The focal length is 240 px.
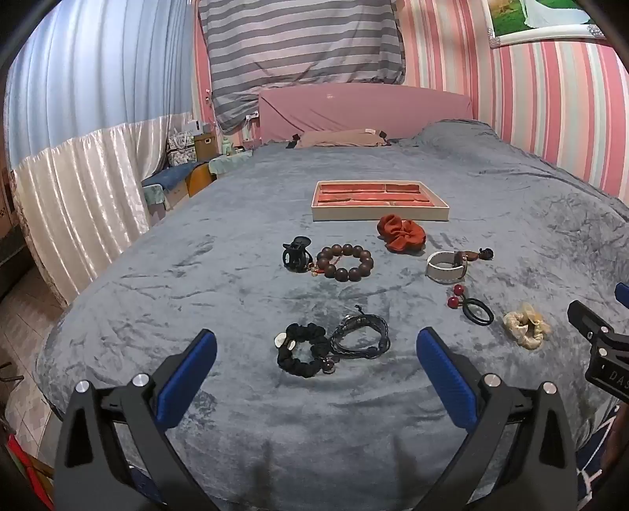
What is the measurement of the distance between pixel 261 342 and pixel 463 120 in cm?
224.6

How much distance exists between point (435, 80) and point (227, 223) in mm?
2339

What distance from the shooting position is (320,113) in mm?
1839

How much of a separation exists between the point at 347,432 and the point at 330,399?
39mm

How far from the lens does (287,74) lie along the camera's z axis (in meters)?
1.684

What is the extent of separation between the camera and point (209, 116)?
196.8 centimetres

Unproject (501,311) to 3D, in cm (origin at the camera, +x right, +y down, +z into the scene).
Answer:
(27.6, 8.0, 27.7)

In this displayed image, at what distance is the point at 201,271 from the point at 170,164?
6.520ft

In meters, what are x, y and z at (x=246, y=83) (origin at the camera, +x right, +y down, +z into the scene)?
(-0.630, -1.593, 1.721)

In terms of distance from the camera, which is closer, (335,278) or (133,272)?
(335,278)

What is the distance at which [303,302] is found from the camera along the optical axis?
335mm

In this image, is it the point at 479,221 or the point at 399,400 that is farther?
the point at 479,221

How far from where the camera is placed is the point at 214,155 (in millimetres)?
2109

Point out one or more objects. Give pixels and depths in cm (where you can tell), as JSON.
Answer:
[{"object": "tray", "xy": [379, 214]}, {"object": "black scrunchie", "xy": [302, 350], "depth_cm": 26.4}, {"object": "grey bed", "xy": [157, 299], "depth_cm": 34.5}]

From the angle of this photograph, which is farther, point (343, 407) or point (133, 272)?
point (133, 272)

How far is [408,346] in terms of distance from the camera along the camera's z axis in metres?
0.248

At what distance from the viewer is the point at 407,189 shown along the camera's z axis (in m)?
0.714

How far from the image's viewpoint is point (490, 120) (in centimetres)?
143.8
